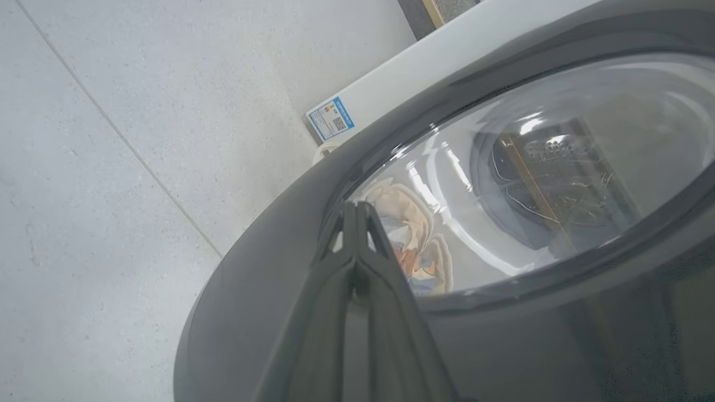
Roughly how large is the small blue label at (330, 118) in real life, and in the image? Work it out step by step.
Real size ≈ 6.6 cm
Endpoints: (323, 105), (338, 133)
Size in pixels = sqrt((338 - 323)^2 + (133 - 105)^2) = 32 px
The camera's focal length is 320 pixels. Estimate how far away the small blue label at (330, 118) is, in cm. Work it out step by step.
Distance = focal length * real size / size in pixels = 320 * 6.6 / 32 = 66.0 cm
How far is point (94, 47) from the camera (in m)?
0.535
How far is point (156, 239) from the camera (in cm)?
53.9
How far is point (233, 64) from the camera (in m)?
0.722
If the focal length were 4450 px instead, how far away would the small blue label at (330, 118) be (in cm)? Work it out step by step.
Distance = focal length * real size / size in pixels = 4450 * 6.6 / 32 = 917.8 cm
